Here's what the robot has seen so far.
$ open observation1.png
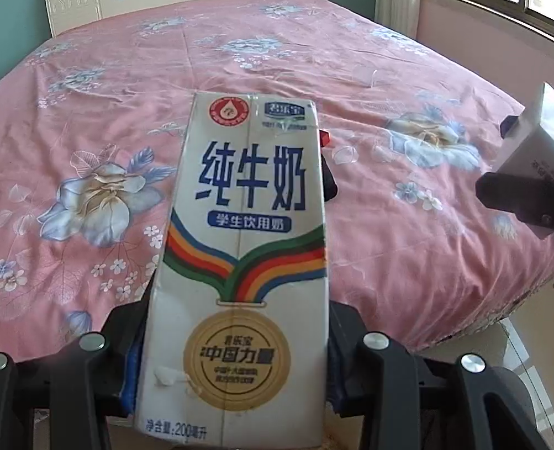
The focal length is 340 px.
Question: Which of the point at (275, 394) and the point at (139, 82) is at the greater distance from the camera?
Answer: The point at (139, 82) is farther.

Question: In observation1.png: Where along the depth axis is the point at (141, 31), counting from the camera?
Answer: About 1326 millimeters from the camera.

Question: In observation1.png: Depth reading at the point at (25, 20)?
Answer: Depth: 1509 millimeters.

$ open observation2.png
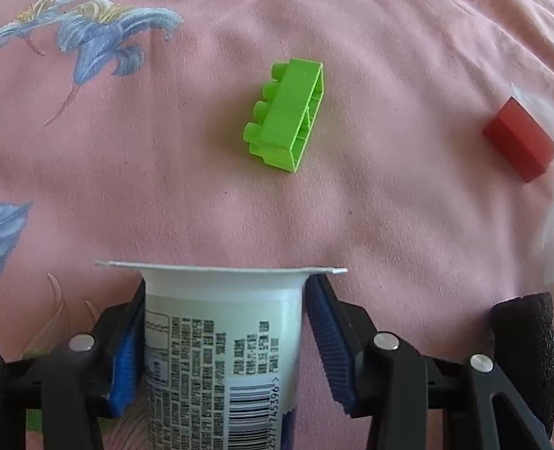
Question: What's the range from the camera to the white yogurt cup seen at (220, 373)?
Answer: Close to 76 millimeters.

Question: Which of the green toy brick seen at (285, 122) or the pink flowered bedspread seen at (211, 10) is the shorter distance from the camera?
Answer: Should be the green toy brick.

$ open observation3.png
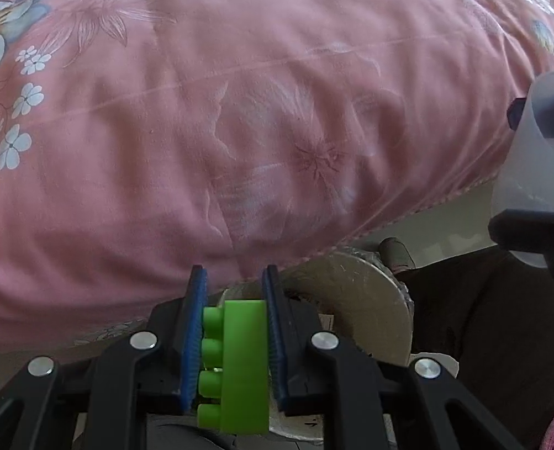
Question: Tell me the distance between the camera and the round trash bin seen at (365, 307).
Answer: It's roughly 497 millimeters from the lens.

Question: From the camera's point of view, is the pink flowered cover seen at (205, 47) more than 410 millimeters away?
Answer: nope

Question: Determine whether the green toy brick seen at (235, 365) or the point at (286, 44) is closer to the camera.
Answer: Pretty sure it's the green toy brick seen at (235, 365).

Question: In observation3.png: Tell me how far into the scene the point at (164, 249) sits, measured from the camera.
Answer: That's 206 millimeters.

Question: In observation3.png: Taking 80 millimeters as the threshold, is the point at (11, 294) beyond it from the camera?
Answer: yep

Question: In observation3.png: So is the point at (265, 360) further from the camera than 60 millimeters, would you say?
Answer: yep

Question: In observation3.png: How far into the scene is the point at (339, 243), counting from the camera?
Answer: Looks like 309 millimeters.

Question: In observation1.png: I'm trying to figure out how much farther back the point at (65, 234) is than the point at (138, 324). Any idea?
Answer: Close to 347 millimeters.

